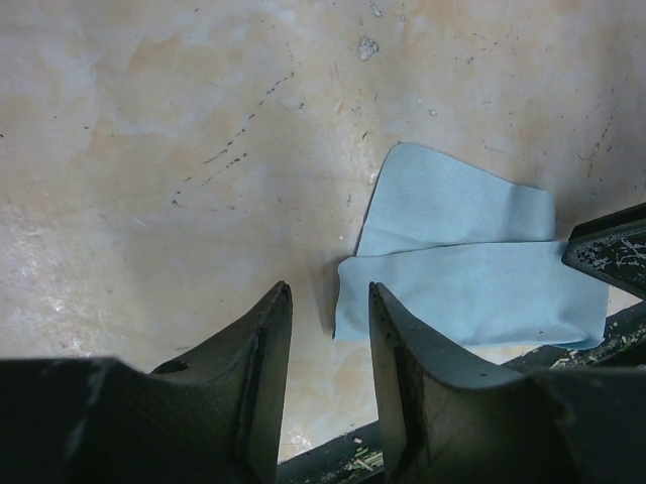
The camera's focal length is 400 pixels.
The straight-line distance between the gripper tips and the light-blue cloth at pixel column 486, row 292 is 0.09 meters.
